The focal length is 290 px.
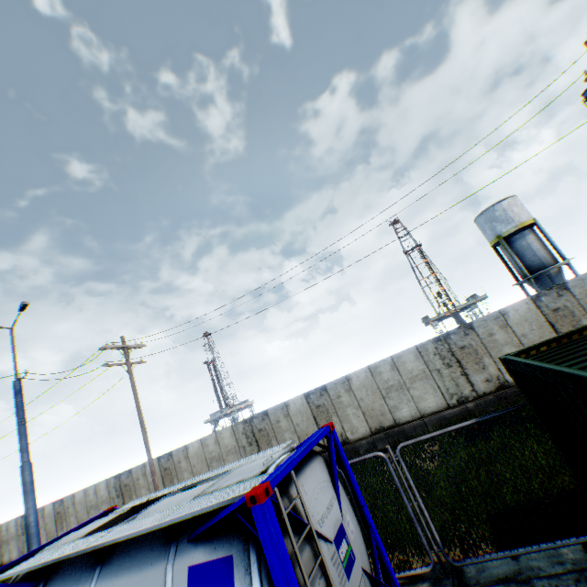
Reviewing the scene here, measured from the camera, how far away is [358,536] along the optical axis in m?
4.79

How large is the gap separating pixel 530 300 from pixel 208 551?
46.0 ft

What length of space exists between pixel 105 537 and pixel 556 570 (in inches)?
271

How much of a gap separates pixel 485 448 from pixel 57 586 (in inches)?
402

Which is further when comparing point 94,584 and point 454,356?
point 454,356

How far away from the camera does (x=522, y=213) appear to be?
27.6 m

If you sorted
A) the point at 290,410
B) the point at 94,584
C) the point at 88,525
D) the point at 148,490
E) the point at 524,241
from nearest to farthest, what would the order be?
the point at 94,584 → the point at 88,525 → the point at 290,410 → the point at 148,490 → the point at 524,241

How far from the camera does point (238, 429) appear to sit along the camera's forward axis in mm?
16578

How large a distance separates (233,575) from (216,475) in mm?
2724

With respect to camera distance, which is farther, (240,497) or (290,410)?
(290,410)

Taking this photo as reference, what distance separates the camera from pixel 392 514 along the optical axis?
7379mm

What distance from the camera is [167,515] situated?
13.9 feet

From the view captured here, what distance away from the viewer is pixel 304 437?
15.0 m

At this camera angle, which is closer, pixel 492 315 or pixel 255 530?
pixel 255 530

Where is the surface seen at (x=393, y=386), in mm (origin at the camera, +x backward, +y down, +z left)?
(-13711, 4349, -4649)

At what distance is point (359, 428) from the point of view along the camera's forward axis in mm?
14055

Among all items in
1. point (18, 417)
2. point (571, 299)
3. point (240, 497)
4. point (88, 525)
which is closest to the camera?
point (240, 497)

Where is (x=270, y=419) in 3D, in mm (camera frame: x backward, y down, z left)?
(-15914, 6838, 1268)

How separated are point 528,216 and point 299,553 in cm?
3421

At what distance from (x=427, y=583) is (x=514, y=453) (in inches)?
167

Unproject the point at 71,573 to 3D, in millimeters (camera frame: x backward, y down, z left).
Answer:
(-4805, 4587, 3626)

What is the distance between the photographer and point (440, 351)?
1313cm

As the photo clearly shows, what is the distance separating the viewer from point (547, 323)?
11781mm
